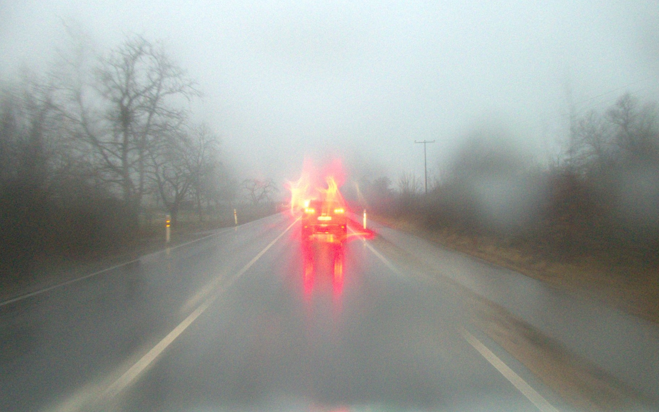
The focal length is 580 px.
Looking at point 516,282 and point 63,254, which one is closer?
point 516,282

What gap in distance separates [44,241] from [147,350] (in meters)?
13.6

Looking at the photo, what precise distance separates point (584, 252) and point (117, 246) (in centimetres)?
1886

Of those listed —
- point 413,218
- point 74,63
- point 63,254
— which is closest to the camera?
point 63,254

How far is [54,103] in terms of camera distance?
19123 millimetres

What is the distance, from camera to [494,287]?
453 inches

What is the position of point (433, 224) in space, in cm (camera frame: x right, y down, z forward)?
(579, 99, 3228)

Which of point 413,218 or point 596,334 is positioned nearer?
point 596,334

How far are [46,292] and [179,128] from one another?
20.9 metres

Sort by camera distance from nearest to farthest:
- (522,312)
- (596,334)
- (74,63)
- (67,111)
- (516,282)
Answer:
(596,334), (522,312), (516,282), (67,111), (74,63)

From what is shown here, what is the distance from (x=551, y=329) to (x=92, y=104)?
2213 centimetres

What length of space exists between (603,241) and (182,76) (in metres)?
19.2

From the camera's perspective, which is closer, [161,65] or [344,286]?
[344,286]

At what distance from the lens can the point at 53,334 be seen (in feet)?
59.2

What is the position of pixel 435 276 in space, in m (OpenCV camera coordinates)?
(2.37, 1.49, 12.96)

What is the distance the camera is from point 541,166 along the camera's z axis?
16594 mm

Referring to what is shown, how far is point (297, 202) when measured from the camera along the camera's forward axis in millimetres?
21346

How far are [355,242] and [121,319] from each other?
1417 cm

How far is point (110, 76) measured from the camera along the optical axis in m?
29.8

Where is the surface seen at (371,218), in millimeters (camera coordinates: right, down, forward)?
(2320, 651, 32441)

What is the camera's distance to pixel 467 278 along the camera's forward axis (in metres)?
13.3

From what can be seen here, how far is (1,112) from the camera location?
52.9ft

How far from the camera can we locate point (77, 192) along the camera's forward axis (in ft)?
80.8
